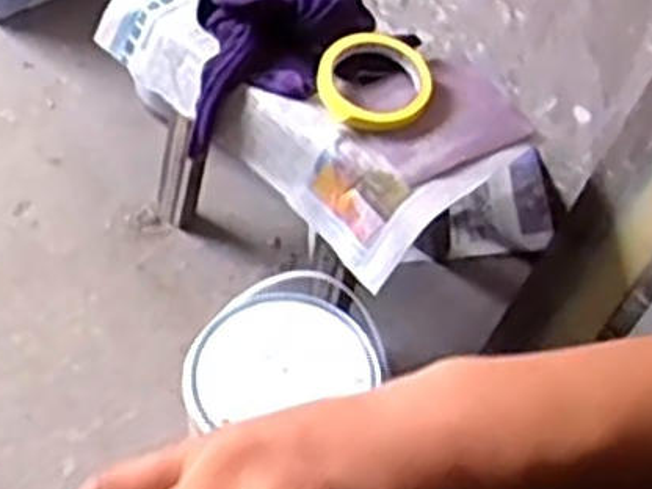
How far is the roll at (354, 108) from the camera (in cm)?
90.5
